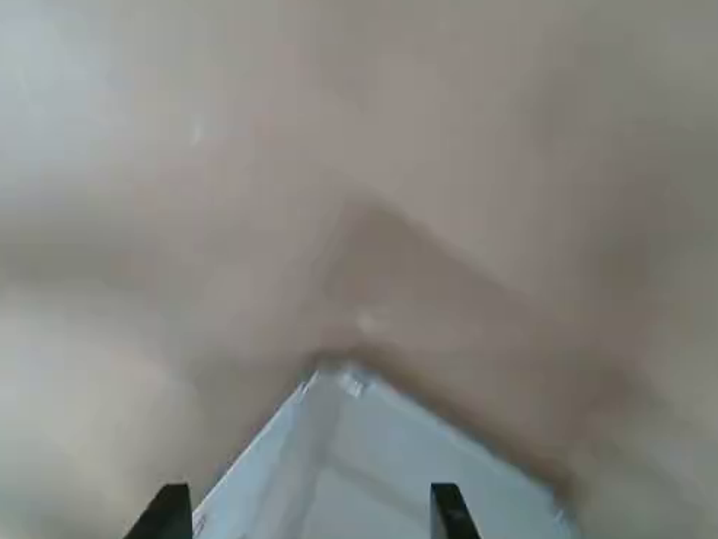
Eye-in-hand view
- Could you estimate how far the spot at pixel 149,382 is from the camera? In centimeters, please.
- 31.5 cm.
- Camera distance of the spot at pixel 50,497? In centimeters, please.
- 38.3 cm.
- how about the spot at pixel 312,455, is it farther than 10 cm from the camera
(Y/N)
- Y.
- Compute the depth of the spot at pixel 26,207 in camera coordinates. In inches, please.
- 11.0 in.
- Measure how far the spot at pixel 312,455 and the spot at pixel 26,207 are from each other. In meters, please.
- 0.190 m.
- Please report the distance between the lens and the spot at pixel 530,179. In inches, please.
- 8.9 in.
